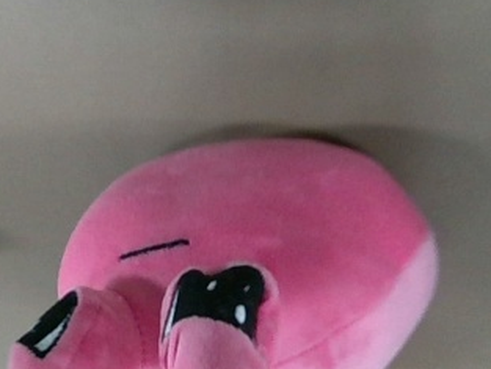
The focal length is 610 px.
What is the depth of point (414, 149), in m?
0.320
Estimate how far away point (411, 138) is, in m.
0.318
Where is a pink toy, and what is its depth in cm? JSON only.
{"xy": [240, 275], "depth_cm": 21.4}
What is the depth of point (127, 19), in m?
0.357
